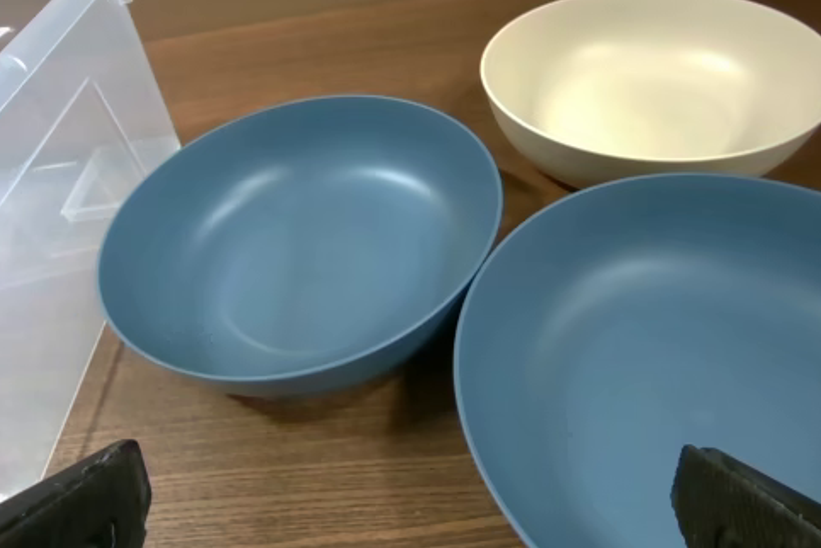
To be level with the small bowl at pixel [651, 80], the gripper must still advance 34.6 cm.
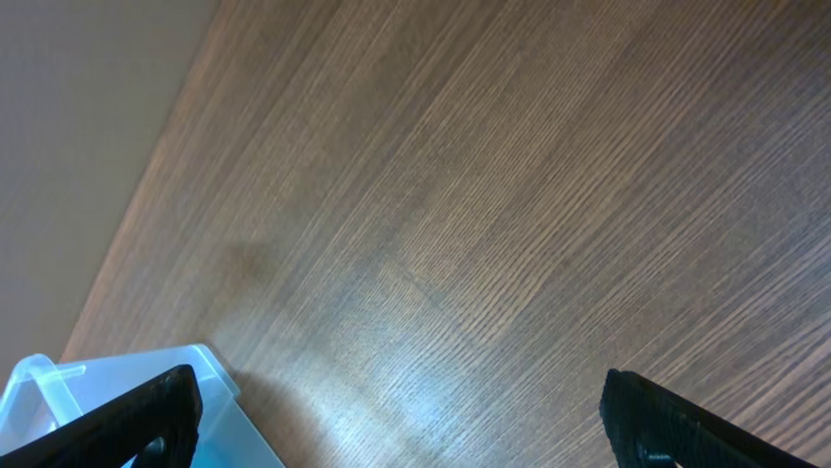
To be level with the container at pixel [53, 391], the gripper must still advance 14.0 cm.
